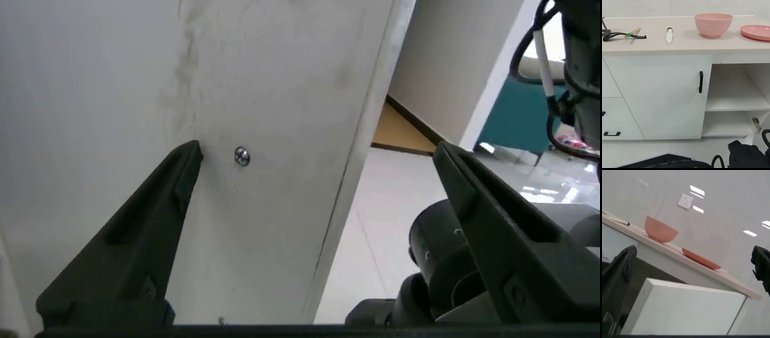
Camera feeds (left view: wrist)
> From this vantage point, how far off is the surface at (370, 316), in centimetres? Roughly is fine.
32
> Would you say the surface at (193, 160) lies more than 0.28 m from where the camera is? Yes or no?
no
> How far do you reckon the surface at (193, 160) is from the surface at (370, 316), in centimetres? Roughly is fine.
27
